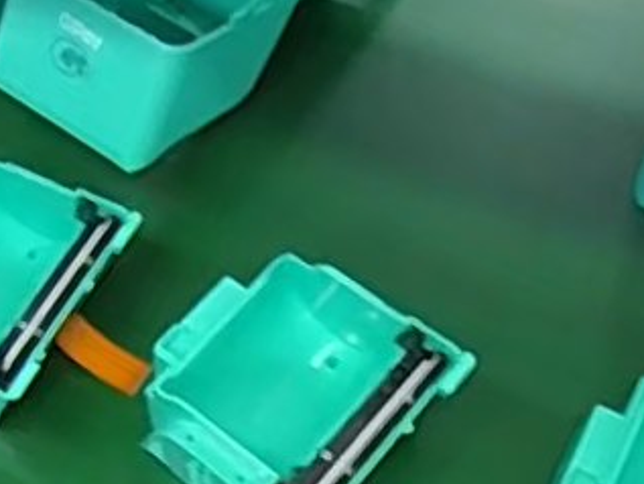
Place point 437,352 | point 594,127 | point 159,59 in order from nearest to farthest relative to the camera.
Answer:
point 437,352
point 159,59
point 594,127

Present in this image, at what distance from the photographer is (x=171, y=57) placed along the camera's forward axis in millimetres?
387

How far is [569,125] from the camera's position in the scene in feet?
1.455

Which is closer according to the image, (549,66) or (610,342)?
(610,342)

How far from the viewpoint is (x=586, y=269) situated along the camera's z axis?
0.403m

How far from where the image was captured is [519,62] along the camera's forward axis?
1.517ft

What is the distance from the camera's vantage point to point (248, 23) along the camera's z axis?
15.92 inches

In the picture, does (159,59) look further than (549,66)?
No

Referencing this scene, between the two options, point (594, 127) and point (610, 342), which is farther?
point (594, 127)

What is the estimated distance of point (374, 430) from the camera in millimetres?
328

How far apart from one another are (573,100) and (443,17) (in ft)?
0.206

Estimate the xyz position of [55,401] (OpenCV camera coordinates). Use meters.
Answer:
(-0.086, 0.052, 0.374)

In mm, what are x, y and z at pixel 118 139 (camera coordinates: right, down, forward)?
(-69, -35, 394)

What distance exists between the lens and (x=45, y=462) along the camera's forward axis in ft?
1.220

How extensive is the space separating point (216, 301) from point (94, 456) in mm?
64

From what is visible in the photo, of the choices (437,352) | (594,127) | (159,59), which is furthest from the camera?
(594,127)

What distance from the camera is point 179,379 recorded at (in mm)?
343

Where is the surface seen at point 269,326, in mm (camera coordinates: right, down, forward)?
(-16, 26, 355)

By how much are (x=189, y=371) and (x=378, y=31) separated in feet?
0.592

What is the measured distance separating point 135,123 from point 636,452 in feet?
0.624

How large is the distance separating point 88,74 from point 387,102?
0.115m

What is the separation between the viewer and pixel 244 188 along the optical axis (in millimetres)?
415

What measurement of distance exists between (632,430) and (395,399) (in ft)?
0.218
